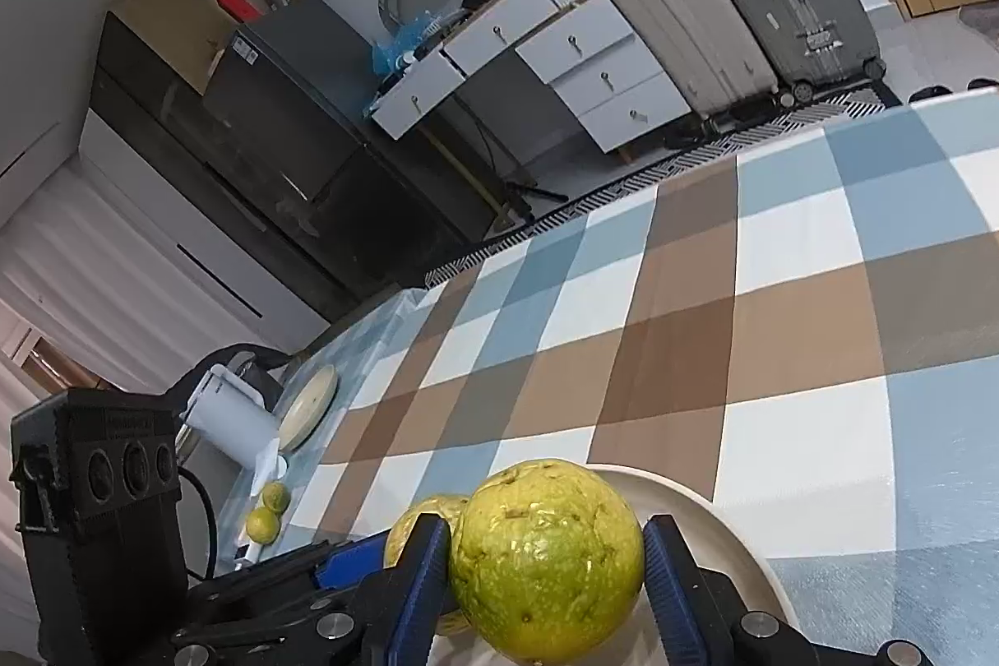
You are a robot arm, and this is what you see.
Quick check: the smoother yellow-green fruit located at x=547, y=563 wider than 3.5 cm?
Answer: yes
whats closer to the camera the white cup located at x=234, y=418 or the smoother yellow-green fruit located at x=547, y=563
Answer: the smoother yellow-green fruit
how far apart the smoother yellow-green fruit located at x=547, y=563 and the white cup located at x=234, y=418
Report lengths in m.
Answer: 1.163 m
